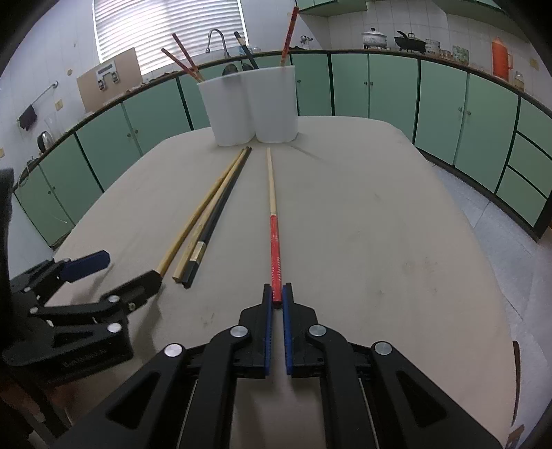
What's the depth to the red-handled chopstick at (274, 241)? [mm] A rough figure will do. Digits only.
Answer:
156
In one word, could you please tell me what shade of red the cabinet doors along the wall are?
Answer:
Green
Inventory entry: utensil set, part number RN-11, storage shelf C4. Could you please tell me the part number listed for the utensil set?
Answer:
The part number listed for the utensil set is RN-11.
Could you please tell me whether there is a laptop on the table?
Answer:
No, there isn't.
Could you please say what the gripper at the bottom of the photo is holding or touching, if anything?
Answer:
A chopstick with a red end
